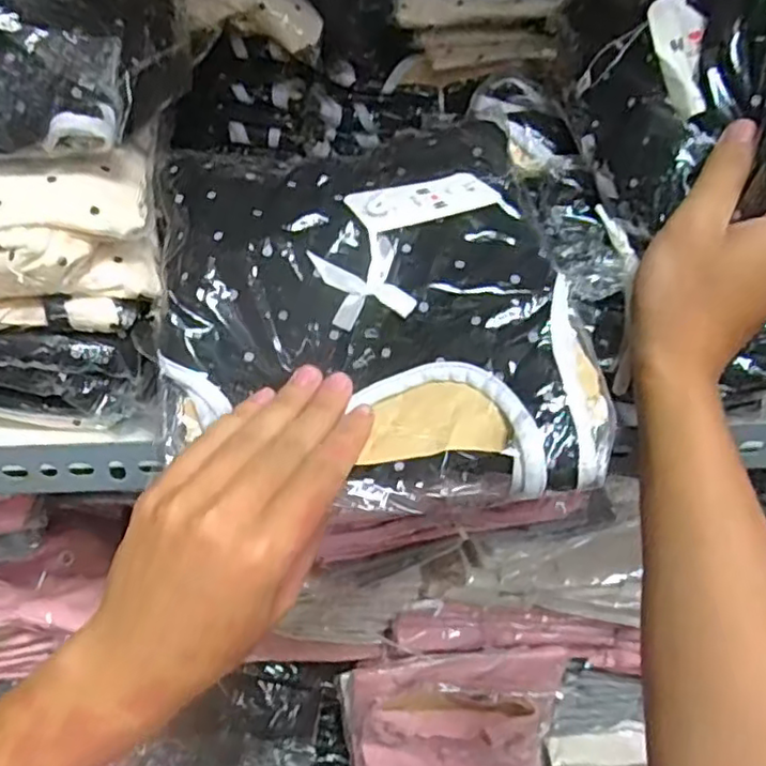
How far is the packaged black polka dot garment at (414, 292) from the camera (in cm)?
36.9
